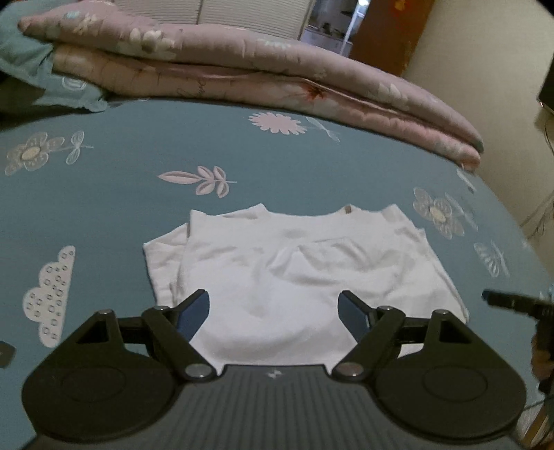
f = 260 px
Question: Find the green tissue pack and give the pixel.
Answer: I can't answer that: there isn't a green tissue pack in the photo.

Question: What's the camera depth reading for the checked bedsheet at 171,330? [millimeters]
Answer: I can't spot any checked bedsheet.

Question: Check whether the camera can see a teal bedsheet.
Answer: Yes.

Question: Where along the depth axis is the surface at 133,210, counting from the camera? [millimeters]
Answer: About 323mm from the camera.

Question: Depth check: is the surface at 225,78 in front of the surface at 301,244 from the camera's point of view?
Answer: No.

